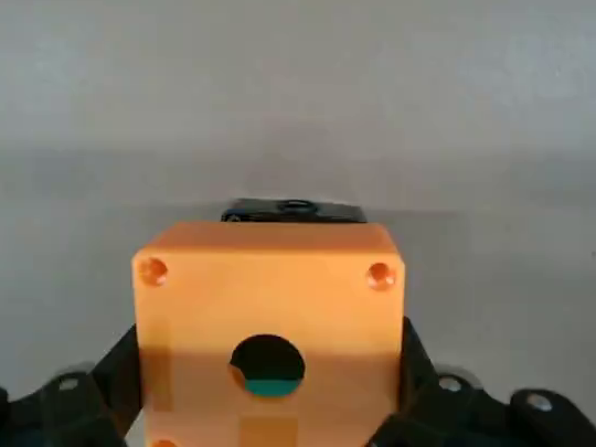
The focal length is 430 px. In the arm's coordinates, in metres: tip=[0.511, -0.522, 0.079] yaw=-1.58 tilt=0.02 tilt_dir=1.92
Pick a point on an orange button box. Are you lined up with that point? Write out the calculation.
Orange button box: at (267, 332)
Going straight down, the gripper lands at: (277, 327)
Offset right in the image ≈ 0.001 m
Offset up in the image ≈ 0.015 m
Image right, in the arm's axes = (cos(yaw), sin(yaw)) = (cos(-1.58), sin(-1.58)) = (-0.009, -1.000)
Image up, in the arm's axes = (-sin(yaw), cos(yaw)) = (1.000, -0.009)
Move = offset right · image right + offset up · image up = 0.001 · (-0.009, -1.000) + 0.015 · (1.000, -0.009) = (0.015, -0.001) m
New position = tip + move = (0.511, -0.522) + (0.015, -0.001) = (0.526, -0.523) m
Length of the move = √(0.015² + (-0.001)²) = 0.015 m
Lined up (within 0.02 m)? 0.015 < 0.02, so yes
